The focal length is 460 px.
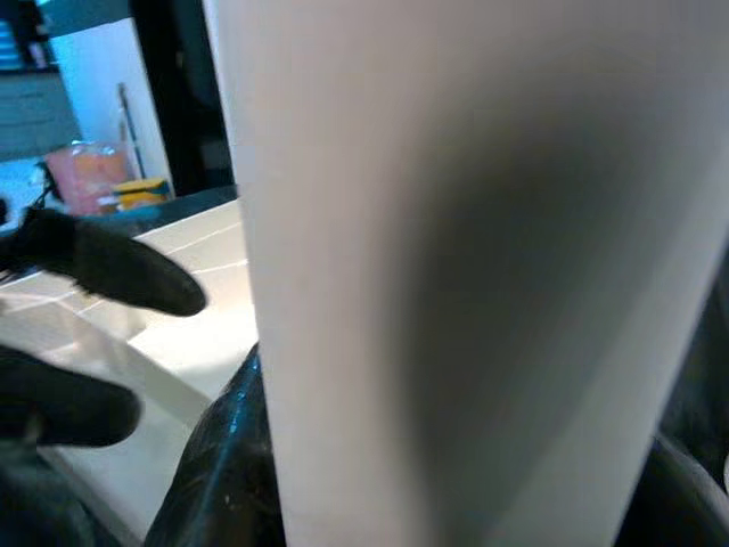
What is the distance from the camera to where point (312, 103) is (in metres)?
0.040

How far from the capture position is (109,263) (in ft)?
0.566

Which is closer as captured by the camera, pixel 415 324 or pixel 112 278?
pixel 415 324

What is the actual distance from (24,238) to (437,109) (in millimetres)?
180

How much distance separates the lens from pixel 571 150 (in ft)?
0.137

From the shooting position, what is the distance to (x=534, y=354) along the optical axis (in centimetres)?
5.0

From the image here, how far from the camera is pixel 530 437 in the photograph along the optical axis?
5.5 cm

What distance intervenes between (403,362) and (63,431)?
0.109 meters

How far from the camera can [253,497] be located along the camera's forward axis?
60mm

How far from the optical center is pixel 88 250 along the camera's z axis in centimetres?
17.1

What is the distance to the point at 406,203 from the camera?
0.043 meters

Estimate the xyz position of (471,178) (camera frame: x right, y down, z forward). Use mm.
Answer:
(10, -8, 42)

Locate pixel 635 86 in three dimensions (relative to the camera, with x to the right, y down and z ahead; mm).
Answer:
(24, -16, 41)

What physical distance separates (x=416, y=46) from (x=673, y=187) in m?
0.028

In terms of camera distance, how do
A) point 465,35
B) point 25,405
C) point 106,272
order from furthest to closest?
point 106,272, point 25,405, point 465,35

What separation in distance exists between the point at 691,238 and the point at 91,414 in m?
0.134

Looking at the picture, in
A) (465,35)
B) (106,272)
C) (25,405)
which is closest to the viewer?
(465,35)

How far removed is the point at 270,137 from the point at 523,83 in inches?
0.91

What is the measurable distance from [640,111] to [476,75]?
1.6 centimetres

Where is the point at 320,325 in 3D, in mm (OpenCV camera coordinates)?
(-5, 6, 50)

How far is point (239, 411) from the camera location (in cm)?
6.6

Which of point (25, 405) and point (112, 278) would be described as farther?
point (112, 278)

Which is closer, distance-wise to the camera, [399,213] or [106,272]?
[399,213]
